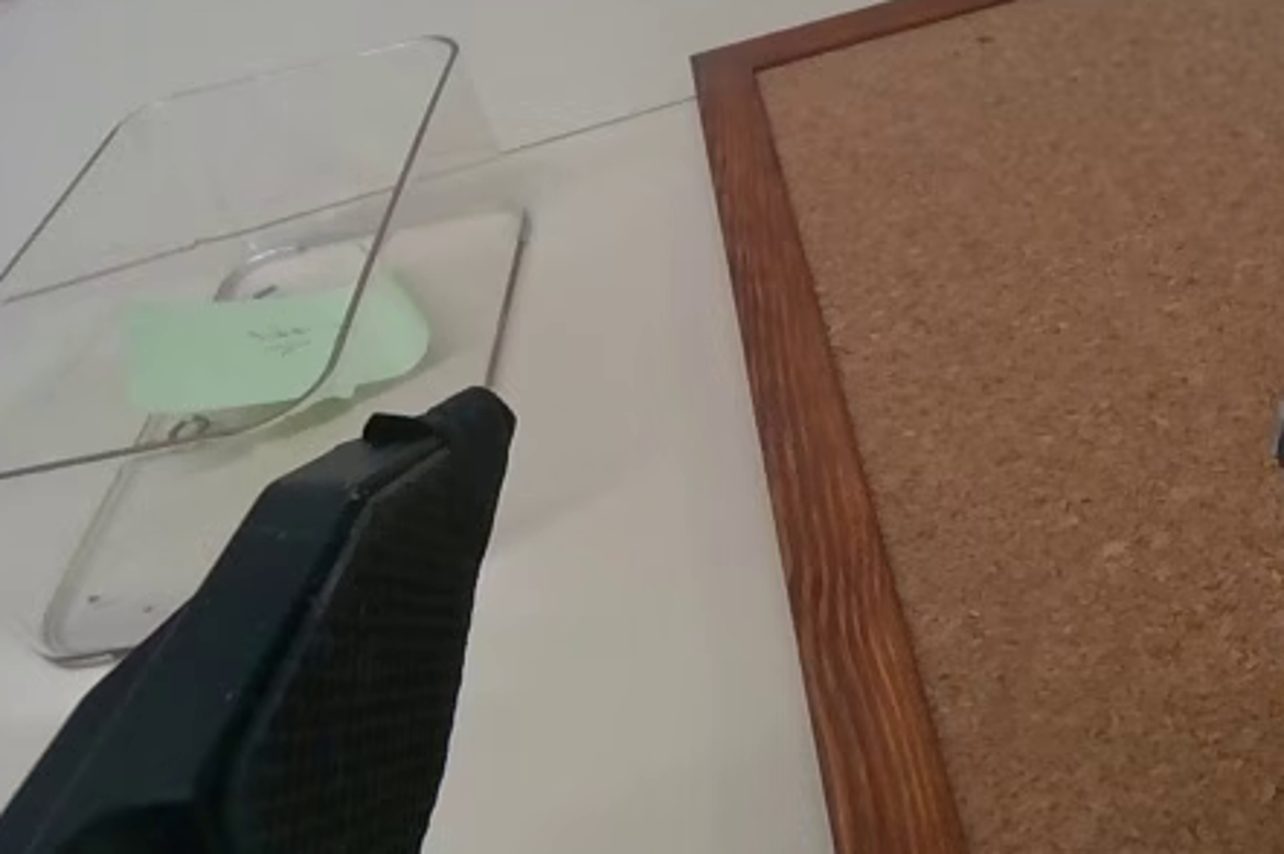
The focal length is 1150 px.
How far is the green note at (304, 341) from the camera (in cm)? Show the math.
Actual size: about 7.4 cm
Endpoints: (128, 363), (428, 327)
Size in the image = sqrt((428 - 128)^2 + (363 - 327)^2) = 302 px
Depth = focal length * actual size / size in the image = 1150 * 7.4 / 302 = 28.2 cm
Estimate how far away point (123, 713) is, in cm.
6.1
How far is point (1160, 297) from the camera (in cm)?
22.9
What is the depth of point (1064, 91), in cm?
29.4
